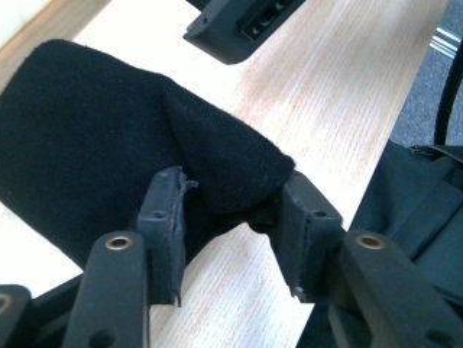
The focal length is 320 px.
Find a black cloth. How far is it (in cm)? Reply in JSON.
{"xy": [90, 123], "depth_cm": 9.2}
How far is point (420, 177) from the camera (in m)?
0.227
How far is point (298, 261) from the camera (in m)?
0.078
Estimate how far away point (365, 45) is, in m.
0.186
